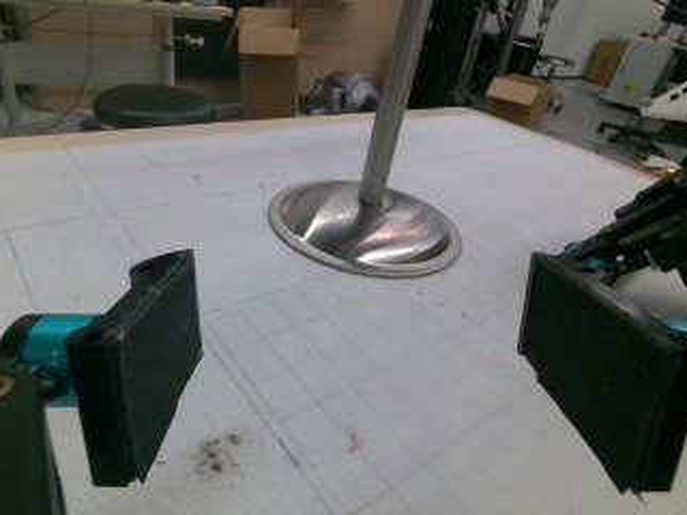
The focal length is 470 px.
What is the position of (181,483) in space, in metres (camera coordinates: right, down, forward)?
(-0.059, 0.083, 0.166)

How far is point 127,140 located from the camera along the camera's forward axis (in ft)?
1.40

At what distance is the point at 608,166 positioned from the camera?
2.011 feet

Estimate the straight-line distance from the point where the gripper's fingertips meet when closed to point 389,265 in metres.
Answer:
0.20

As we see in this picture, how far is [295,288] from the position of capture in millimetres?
278

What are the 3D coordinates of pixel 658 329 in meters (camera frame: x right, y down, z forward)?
(0.046, 0.011, 0.071)

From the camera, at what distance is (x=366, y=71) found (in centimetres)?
312.6

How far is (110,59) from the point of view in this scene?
1.76m

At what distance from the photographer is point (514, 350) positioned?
264 millimetres

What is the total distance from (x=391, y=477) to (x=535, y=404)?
0.295 ft

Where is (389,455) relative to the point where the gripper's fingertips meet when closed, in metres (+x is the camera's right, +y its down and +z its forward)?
(0.016, 0.074, 0.079)

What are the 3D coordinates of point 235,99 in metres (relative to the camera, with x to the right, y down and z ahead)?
(-0.599, -0.868, 2.525)

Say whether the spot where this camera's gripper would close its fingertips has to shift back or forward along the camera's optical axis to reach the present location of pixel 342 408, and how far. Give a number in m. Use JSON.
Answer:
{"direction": "forward", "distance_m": 0.095}

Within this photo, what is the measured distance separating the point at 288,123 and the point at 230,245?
0.951 ft

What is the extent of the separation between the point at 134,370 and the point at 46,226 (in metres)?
0.28

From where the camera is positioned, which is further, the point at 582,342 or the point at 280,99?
the point at 280,99

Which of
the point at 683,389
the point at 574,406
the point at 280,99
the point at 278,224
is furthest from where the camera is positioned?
the point at 280,99

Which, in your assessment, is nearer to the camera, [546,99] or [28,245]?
[28,245]

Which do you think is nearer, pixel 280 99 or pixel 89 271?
pixel 89 271

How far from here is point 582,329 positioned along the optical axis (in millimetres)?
85

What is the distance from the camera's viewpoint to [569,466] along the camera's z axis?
20.5 cm

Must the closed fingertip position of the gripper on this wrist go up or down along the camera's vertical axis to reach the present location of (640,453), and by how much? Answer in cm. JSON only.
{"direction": "down", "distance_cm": 2.2}

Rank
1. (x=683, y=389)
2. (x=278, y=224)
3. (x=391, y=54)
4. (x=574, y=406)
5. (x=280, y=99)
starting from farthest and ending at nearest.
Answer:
(x=280, y=99)
(x=278, y=224)
(x=391, y=54)
(x=574, y=406)
(x=683, y=389)

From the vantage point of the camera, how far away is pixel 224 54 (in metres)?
2.37

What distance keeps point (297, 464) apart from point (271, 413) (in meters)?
0.03

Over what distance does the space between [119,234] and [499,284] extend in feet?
0.83

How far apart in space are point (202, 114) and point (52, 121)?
0.90 metres
